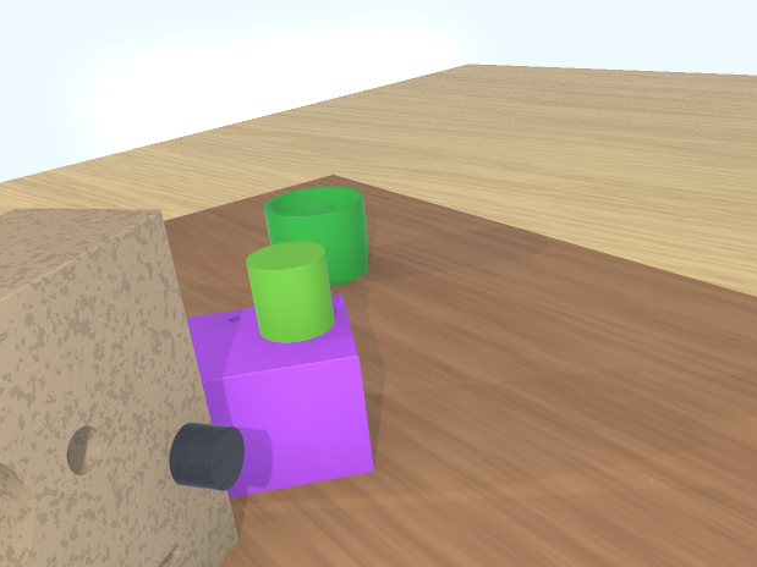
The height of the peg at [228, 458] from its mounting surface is 1.4 cm.
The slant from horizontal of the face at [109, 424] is 90°.
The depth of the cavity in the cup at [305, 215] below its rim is 3.9 cm.
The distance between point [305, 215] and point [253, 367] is 19.1 cm.
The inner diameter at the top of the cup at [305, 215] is 5.4 cm.
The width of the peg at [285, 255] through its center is 3.0 cm.
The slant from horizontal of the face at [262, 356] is 0°.
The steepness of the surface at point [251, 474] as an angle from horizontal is 90°.
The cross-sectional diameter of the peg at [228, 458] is 1.9 cm.
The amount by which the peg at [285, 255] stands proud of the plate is 3.0 cm.
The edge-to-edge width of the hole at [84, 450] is 1.2 cm.
